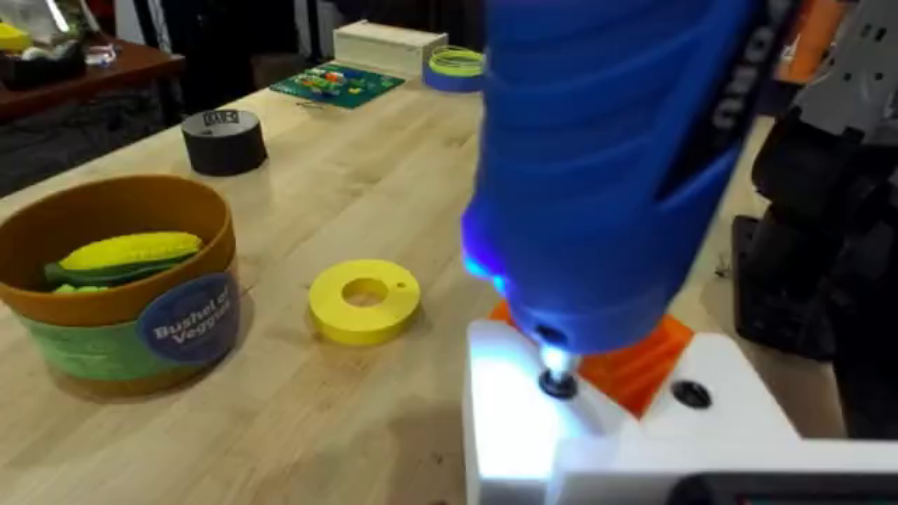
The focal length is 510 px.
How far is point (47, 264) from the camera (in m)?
0.348
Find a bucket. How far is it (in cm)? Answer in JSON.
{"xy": [119, 295], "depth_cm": 27.8}
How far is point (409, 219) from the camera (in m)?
0.532
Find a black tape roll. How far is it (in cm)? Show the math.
Position in the image: (226, 139)
Edges: (186, 150), (263, 134)
Span in the image = √((263 - 186)² + (150 - 134)²) = 79 px
Physical span ≈ 8.5 cm
Distance = focal length · physical span / span in the image = 510 · 8.5 / 79 = 54.9 cm
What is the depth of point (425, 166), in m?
0.632
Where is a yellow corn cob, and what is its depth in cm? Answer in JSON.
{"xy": [124, 253], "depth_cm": 34.4}
